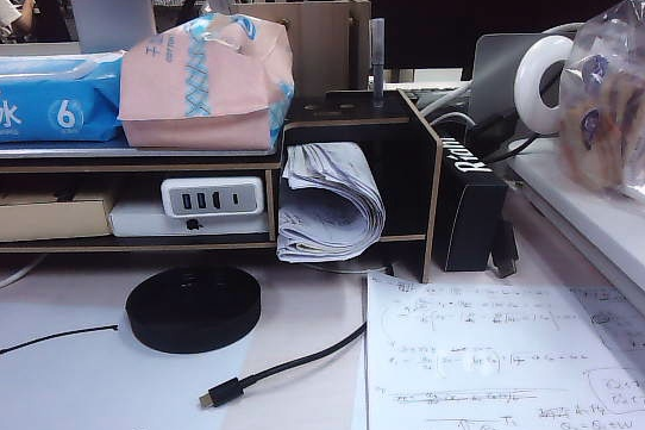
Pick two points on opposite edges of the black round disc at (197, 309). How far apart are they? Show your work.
Physical size ≈ 9.9 cm
Edge pixels: (125, 309), (260, 309)
Apparent size = 260 - 125 = 135 px
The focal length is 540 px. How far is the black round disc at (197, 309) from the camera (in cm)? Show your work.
Depth = focal length * physical size / apparent size = 540 * 9.9 / 135 = 39.6 cm
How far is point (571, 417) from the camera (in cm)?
32.0
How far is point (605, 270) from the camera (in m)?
0.46
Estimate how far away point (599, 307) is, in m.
0.42
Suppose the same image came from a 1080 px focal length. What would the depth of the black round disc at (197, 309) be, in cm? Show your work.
Depth = focal length * physical size / apparent size = 1080 * 9.9 / 135 = 79.2 cm
